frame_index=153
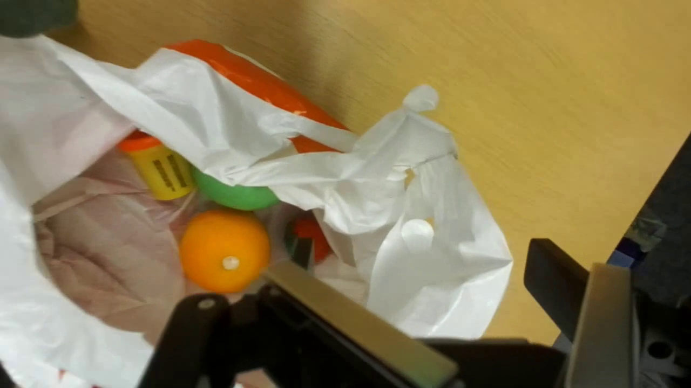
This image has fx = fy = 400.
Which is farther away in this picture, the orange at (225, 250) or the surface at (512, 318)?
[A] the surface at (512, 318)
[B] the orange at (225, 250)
[A] the surface at (512, 318)
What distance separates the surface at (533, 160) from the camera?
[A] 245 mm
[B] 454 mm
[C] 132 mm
[B] 454 mm
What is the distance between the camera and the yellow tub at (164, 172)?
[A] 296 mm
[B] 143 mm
[A] 296 mm
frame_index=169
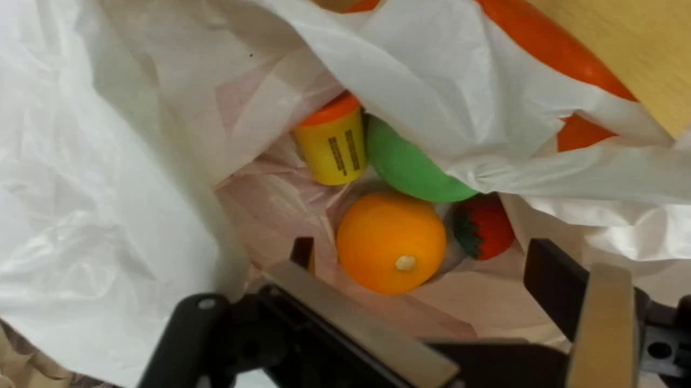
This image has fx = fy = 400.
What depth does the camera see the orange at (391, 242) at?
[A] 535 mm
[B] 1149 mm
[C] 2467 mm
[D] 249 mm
[D] 249 mm
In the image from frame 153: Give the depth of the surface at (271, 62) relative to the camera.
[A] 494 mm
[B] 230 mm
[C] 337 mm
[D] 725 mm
[C] 337 mm
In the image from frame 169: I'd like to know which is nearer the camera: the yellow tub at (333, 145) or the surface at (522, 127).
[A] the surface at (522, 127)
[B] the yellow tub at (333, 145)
[A] the surface at (522, 127)
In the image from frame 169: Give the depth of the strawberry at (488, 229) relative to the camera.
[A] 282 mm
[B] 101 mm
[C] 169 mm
[A] 282 mm
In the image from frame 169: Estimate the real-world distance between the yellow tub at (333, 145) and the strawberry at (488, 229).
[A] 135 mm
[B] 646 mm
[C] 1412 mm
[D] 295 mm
[A] 135 mm
